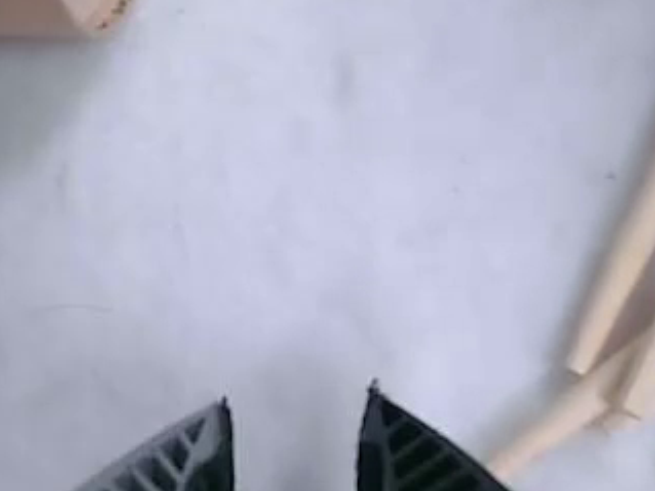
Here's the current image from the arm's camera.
(1) How far back from the lens is the spot at 444,340?
Solution: 150 mm
(2) What's the depth of the spot at 456,237 in this frame?
Solution: 152 mm
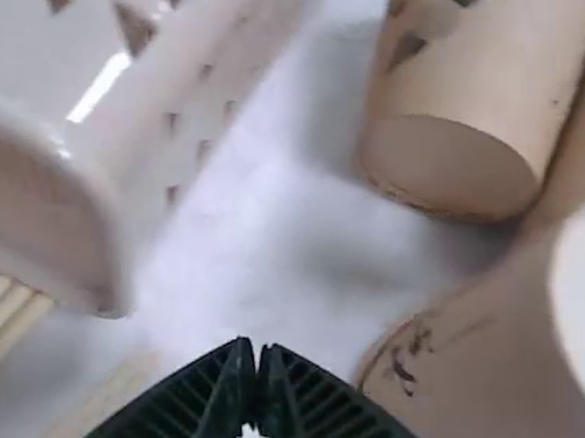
(3) How far back from the lens is the spot at 334,198?
Solution: 186 mm
(4) What's the depth of the spot at 334,262 in this frame?
Solution: 176 mm
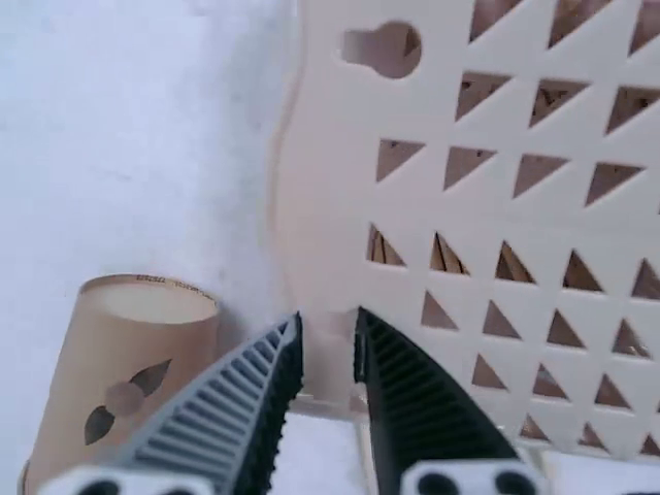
(5) How far back from the lens is the spot at 429,340?
Solution: 145 mm
(6) What's the depth of the spot at 260,248 in this frame?
Solution: 172 mm
